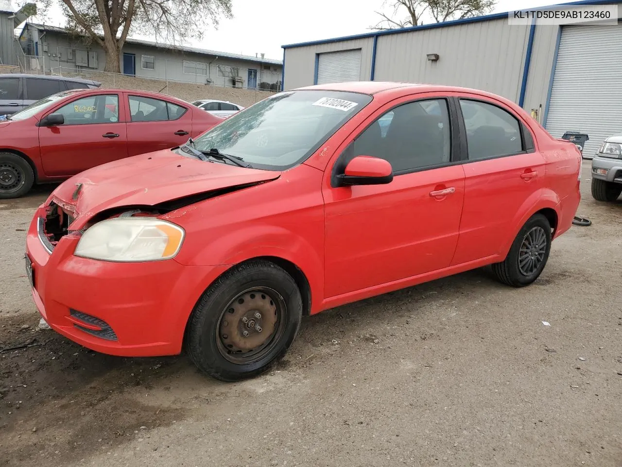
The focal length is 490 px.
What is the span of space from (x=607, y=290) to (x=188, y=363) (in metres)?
3.67

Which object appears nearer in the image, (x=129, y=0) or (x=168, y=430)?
(x=168, y=430)

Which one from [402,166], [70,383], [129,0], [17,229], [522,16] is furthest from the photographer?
[129,0]

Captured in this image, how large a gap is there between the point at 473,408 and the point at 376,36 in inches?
815

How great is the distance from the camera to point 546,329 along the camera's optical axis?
3.55 metres

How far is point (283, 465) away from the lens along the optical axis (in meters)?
2.11

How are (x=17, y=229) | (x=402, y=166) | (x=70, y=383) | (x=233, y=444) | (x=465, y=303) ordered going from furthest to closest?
(x=17, y=229) → (x=465, y=303) → (x=402, y=166) → (x=70, y=383) → (x=233, y=444)

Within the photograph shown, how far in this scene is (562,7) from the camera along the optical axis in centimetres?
1515

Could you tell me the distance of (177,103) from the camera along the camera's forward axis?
307 inches

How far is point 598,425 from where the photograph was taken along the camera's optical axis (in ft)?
8.13

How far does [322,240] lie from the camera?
9.31 ft

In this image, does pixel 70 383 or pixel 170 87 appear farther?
pixel 170 87

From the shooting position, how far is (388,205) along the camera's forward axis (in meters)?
3.09

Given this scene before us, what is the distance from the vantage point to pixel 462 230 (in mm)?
3580

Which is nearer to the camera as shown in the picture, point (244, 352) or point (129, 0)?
point (244, 352)

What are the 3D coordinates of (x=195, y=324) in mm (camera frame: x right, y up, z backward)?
(-576, -452, -2455)

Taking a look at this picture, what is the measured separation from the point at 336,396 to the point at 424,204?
1389mm

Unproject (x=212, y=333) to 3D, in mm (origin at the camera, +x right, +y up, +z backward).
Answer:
(-504, -512, -2510)

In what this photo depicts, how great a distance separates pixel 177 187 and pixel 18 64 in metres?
39.2

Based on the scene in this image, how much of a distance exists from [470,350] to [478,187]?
45.9 inches

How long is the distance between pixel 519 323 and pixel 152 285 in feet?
8.74

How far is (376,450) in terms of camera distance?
223cm

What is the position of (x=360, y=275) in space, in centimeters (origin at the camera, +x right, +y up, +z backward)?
(31, -26, -310)
